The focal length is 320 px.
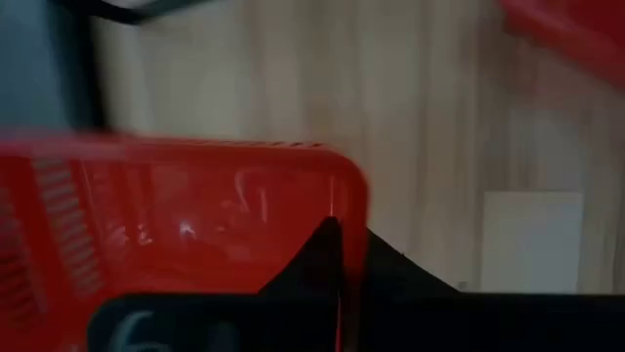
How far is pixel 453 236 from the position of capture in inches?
6.55

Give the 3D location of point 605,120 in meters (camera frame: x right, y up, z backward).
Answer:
(0.127, 0.026, -0.136)

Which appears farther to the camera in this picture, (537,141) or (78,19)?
(78,19)

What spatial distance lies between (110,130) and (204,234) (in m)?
0.117

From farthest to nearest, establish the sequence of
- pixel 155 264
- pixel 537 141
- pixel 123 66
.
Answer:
pixel 123 66 → pixel 155 264 → pixel 537 141

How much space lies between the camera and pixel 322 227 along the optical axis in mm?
95

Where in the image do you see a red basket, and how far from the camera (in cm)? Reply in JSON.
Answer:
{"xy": [186, 211], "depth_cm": 18.9}

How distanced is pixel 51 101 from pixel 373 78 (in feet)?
0.767

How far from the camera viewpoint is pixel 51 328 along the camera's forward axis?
6.67 inches

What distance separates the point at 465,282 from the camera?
16.8 cm

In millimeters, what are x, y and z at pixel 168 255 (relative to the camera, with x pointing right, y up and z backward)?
(-90, -47, -193)

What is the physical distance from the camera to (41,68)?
0.226 metres

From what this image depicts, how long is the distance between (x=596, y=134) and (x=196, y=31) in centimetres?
21.8

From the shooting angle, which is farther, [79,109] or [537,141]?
[79,109]

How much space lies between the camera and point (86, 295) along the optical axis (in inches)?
7.21

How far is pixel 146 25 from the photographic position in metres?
0.206

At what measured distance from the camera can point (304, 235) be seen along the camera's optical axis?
17.8 cm

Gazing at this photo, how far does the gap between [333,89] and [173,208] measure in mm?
117
